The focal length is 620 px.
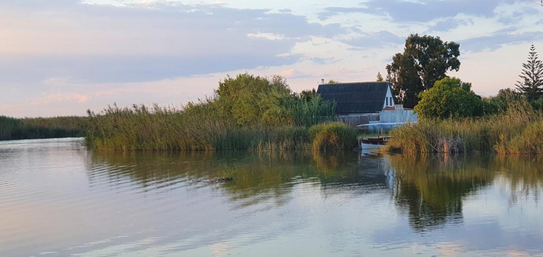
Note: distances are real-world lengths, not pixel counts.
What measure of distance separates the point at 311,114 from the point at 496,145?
14646 mm

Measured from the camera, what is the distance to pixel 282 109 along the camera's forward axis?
38.4m

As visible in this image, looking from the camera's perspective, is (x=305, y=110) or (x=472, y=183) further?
(x=305, y=110)

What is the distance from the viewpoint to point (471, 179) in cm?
1605

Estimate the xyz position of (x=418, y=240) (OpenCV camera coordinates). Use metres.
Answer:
(2.02, 1.54, 8.50)

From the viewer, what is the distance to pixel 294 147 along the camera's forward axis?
33287mm

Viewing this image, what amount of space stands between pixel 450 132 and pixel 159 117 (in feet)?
58.4

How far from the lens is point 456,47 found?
7094 cm

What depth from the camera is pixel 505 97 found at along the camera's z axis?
34980 millimetres

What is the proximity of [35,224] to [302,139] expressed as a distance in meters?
23.4

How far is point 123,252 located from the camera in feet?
27.7

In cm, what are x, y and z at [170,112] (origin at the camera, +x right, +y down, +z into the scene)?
(-615, -95, 3787)

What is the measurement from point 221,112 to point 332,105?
29.0ft

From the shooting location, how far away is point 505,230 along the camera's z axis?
29.9ft

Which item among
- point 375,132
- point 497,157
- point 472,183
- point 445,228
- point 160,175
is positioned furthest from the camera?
point 375,132

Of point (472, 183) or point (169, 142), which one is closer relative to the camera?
point (472, 183)

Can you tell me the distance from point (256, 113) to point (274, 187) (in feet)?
83.6

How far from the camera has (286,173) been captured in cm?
1921

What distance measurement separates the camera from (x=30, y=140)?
172 feet

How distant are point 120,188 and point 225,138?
18.1 metres

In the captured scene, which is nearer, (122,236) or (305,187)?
(122,236)

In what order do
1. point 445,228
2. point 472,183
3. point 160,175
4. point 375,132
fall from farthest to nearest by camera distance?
point 375,132, point 160,175, point 472,183, point 445,228

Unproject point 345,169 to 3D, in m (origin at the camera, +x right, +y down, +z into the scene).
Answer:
(2.41, 1.33, 20.19)
